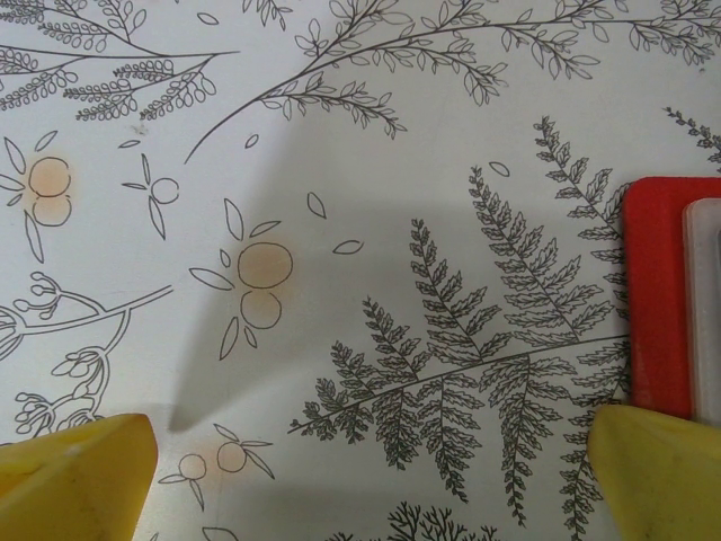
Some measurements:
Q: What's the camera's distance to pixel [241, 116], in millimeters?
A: About 105 millimeters.
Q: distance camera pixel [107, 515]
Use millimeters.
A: About 79 millimeters from the camera.
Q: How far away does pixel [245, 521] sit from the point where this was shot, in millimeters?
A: That's 96 millimeters.
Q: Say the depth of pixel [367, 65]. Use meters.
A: It's roughly 0.104 meters from the lens.
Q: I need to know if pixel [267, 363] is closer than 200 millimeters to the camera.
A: Yes
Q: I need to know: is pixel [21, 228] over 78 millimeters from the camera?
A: Yes
